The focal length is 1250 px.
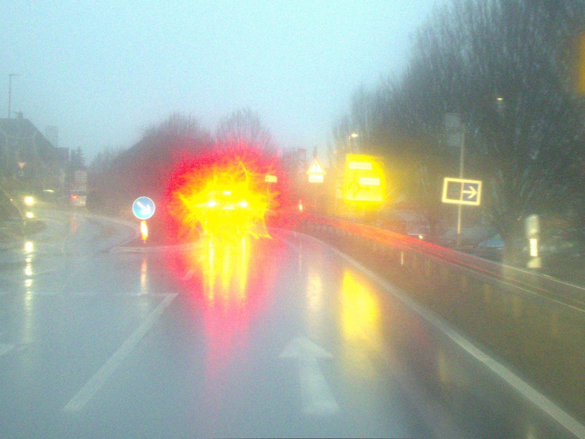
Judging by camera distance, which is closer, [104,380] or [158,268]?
[104,380]

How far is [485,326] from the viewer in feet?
49.2

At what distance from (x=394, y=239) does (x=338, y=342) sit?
4.34 metres

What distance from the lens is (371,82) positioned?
1820 inches

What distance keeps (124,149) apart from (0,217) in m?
14.4

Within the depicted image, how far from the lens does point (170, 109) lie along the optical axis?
33.2 meters

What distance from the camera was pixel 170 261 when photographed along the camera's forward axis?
1306 inches

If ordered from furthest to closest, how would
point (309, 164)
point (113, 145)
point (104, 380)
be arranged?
point (309, 164) > point (113, 145) > point (104, 380)

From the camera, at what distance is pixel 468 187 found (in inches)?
959

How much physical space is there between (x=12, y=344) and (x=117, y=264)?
21.1 m

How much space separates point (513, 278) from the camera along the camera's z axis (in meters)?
12.9

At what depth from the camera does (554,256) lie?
12873mm

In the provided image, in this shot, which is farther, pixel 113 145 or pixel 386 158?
pixel 386 158

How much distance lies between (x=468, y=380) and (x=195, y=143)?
11932 mm

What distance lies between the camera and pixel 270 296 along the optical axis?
64224 millimetres

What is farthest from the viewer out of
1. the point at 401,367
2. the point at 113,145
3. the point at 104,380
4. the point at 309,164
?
the point at 309,164

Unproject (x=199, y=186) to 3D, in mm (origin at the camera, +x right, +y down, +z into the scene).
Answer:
(-2475, -875, 33403)

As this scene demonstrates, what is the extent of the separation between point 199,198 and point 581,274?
2148cm

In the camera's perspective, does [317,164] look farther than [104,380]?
Yes

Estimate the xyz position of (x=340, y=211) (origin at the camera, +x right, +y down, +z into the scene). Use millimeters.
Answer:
(2048, -346, 53484)

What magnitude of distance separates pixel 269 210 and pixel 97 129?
75.2 feet

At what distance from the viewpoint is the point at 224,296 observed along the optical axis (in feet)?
110

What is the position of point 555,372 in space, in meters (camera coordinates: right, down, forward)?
(2.45, 1.42, 11.68)
